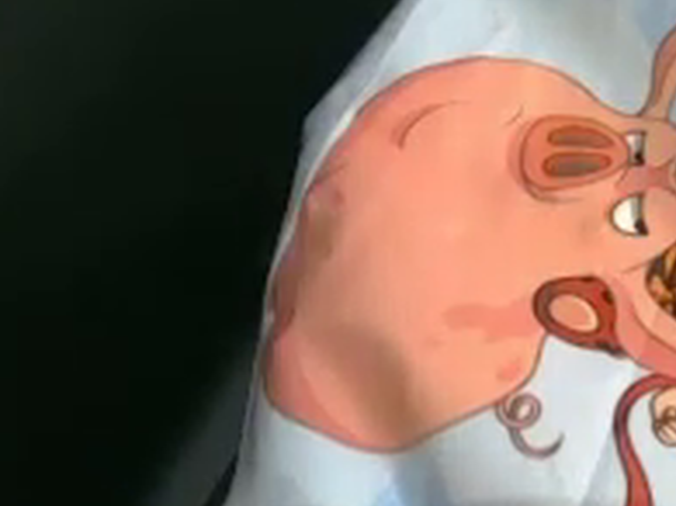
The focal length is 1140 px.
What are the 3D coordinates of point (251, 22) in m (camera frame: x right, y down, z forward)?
(-0.022, -0.064, 0.343)

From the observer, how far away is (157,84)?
13.08 inches

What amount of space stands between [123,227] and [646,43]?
0.647 feet

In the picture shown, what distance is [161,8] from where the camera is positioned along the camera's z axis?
353 mm

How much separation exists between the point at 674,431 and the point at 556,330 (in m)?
0.015

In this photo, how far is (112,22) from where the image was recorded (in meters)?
0.351

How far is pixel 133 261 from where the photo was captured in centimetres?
29.3

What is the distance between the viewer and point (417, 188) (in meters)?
0.118

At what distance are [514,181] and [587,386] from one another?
0.026 meters

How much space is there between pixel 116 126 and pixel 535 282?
23.1cm

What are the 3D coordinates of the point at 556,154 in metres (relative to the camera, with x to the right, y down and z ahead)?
(0.023, -0.010, 0.118)

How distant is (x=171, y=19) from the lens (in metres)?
0.349

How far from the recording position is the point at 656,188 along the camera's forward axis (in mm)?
113

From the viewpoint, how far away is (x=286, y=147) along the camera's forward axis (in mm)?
309

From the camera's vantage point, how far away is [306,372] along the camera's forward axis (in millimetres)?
108

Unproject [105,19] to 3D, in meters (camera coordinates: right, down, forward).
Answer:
(-0.063, -0.065, 0.353)
